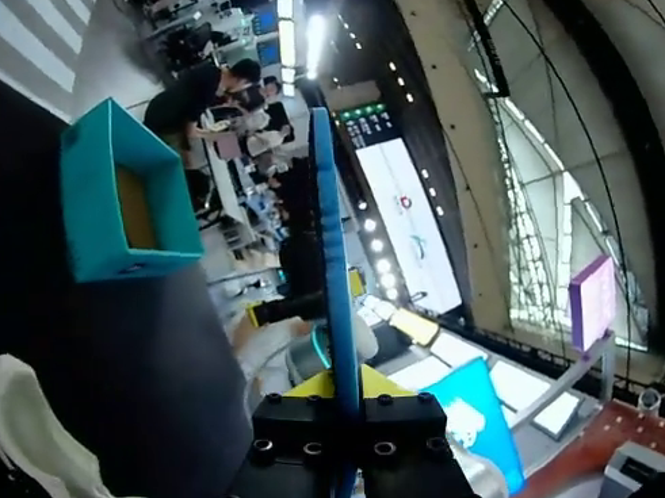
<question>ok so the point at (547, 286) and the point at (546, 102), which one is further away from the camera in this shot
Options: the point at (547, 286) | the point at (546, 102)</question>
<answer>the point at (547, 286)</answer>
<question>the depth at the point at (171, 69)?
Options: 742 cm | 348 cm | 163 cm</question>
<answer>348 cm</answer>
<question>Now determine: the point at (413, 344) or the point at (224, 440), which is farther from the camera?
Options: the point at (413, 344) | the point at (224, 440)</question>
<answer>the point at (413, 344)</answer>
<question>From the point at (546, 102), how far is the point at (224, 440)?
Options: 644 cm | 1292 cm</question>
<answer>644 cm</answer>
